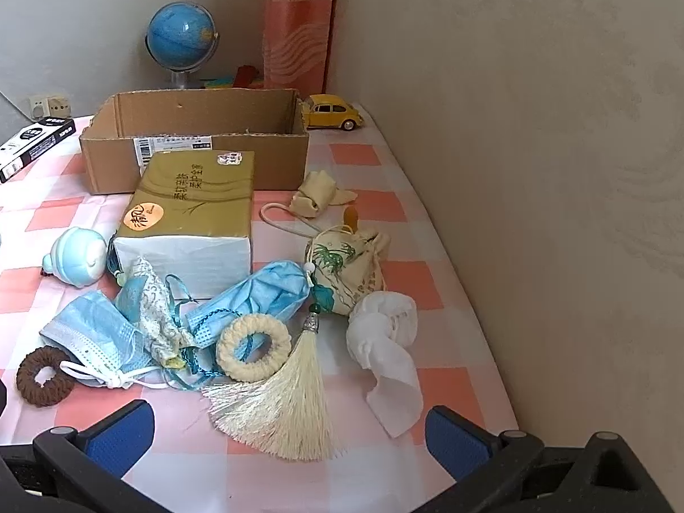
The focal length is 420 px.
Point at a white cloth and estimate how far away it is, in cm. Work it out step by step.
Pixel: (383, 328)
Edge pixels: (379, 291), (388, 433)
Apparent size = √((388 - 379)² + (433 - 291)²) = 142 px
Actual size ≈ 9.2 cm
Distance from the camera = focal length × actual size / apparent size = 420 × 9.2 / 142 = 27.2 cm
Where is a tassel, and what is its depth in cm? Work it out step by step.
Pixel: (278, 415)
Edge pixels: (203, 393), (323, 381)
Apparent size = √((323 - 203)² + (393 - 381)²) = 121 px
Actual size ≈ 7.4 cm
Distance from the camera = focal length × actual size / apparent size = 420 × 7.4 / 121 = 25.7 cm
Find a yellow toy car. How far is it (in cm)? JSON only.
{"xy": [326, 111], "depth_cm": 52.6}
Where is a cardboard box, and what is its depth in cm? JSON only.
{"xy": [260, 121], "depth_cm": 48.4}
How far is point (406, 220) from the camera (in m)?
0.400
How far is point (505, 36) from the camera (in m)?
0.246
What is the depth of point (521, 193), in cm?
26.1
